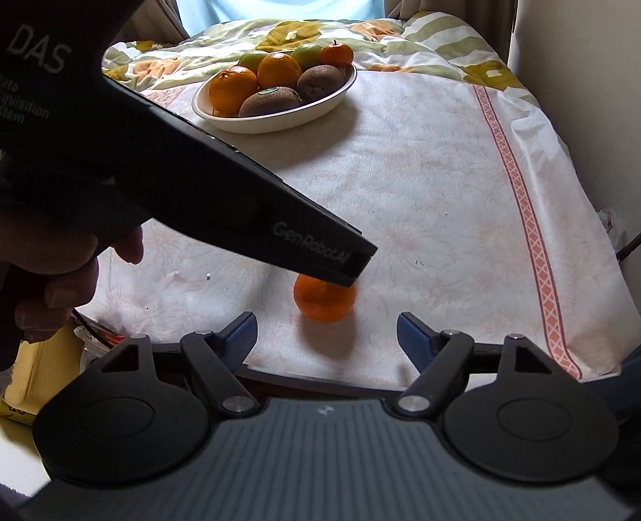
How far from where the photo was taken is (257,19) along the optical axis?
96.9 cm

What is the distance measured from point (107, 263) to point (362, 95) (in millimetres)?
337

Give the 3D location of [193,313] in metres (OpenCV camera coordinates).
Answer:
(-0.091, 0.046, 0.191)

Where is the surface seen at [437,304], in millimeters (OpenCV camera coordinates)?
(74, 37, 182)

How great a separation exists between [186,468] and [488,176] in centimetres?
29.1

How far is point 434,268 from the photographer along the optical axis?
0.197 m

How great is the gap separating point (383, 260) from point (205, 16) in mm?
1840

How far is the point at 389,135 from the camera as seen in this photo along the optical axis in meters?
0.282

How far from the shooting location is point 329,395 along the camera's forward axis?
0.519 feet

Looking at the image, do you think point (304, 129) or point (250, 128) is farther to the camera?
point (304, 129)

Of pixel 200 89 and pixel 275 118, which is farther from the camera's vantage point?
pixel 200 89

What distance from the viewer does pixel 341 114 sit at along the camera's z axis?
1.015 feet

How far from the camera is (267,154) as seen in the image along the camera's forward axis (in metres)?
0.279

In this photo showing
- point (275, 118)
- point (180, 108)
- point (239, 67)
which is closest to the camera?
point (275, 118)

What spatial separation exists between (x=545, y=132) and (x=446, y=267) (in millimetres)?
203

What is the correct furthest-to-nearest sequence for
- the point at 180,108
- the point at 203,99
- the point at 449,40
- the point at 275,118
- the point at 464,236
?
the point at 449,40
the point at 180,108
the point at 203,99
the point at 275,118
the point at 464,236

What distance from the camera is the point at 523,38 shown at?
32.01 inches

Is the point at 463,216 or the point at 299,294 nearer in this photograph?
the point at 299,294

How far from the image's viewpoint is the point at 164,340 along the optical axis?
179 mm

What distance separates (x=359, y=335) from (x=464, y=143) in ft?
0.732

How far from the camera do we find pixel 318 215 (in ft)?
0.308

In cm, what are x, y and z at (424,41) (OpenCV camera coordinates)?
(36.9, -76.3, 86.6)

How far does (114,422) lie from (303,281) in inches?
5.28
